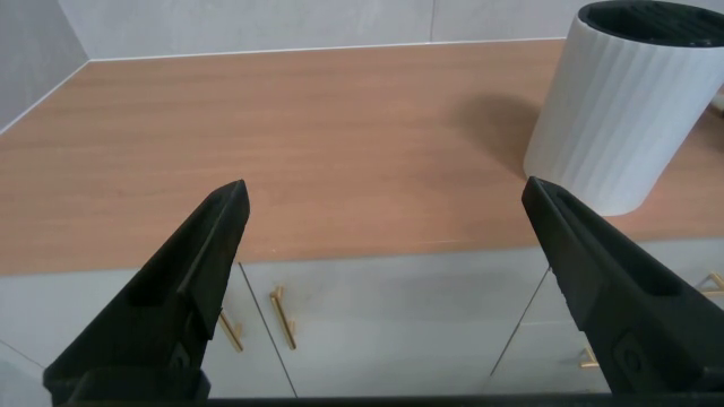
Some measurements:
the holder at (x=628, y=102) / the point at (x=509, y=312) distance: 335mm
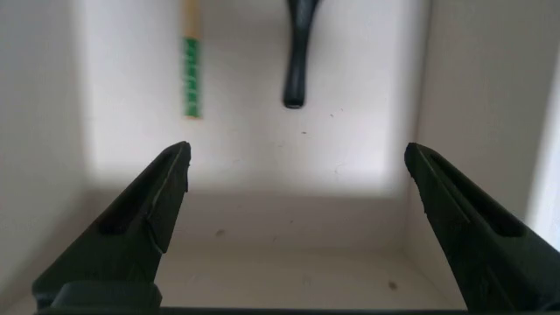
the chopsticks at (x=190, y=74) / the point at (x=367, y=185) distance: 213mm
